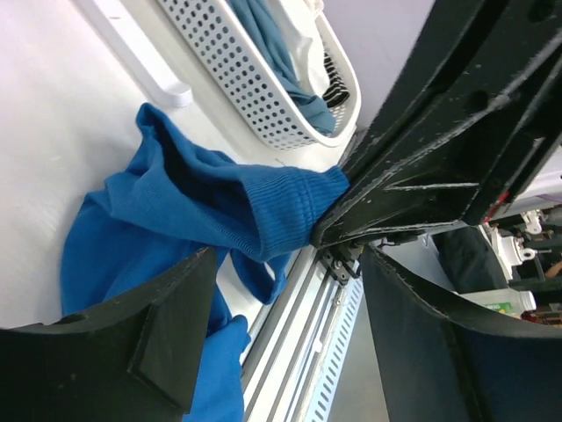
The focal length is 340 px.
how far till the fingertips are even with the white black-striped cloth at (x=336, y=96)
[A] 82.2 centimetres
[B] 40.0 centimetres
[B] 40.0 centimetres

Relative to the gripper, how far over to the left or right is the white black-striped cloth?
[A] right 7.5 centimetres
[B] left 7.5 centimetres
[A] right 7.5 centimetres

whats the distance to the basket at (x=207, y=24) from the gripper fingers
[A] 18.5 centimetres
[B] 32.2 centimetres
[B] 32.2 centimetres

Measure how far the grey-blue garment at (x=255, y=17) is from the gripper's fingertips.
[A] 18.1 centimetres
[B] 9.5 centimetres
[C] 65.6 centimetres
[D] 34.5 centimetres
[D] 34.5 centimetres

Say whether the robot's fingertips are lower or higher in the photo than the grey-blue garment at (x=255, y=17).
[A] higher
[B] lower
[B] lower

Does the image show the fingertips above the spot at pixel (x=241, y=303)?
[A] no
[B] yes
[B] yes

